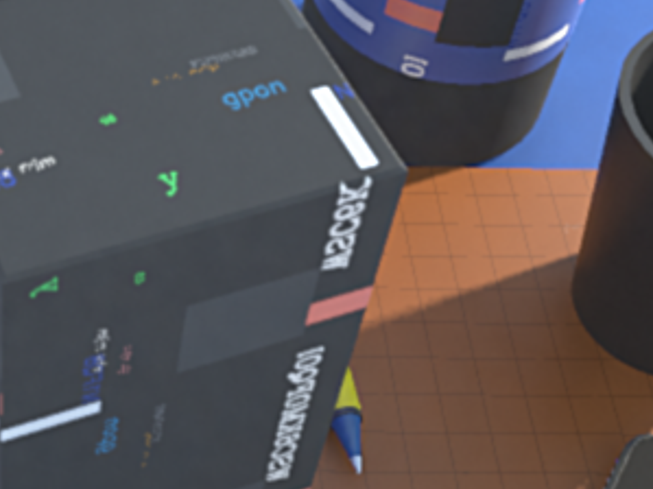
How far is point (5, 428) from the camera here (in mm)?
242

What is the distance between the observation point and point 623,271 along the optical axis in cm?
45.1

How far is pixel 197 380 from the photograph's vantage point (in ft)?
0.847

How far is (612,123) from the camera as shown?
433 millimetres

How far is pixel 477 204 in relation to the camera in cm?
51.1

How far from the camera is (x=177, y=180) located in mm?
228
